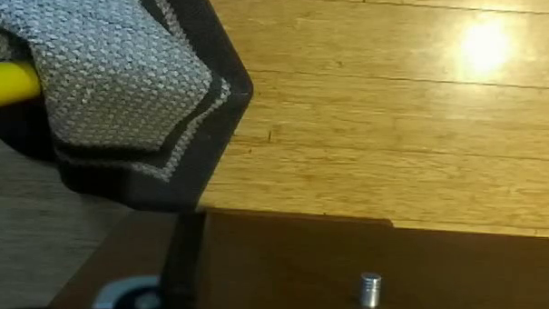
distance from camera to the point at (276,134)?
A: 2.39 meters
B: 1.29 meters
B: 1.29 meters

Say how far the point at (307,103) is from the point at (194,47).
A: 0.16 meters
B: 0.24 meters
B: 0.24 meters

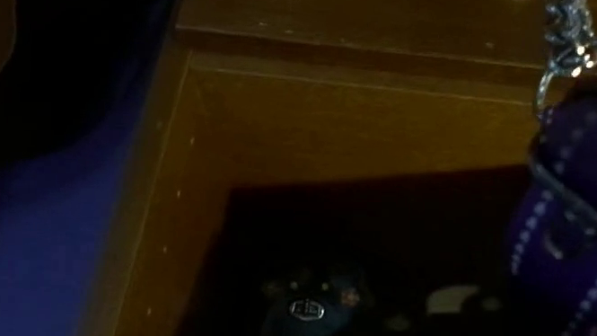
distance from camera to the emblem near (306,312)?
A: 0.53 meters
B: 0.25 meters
A: 0.53 meters

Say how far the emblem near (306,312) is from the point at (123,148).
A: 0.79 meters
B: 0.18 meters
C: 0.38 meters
C: 0.38 meters

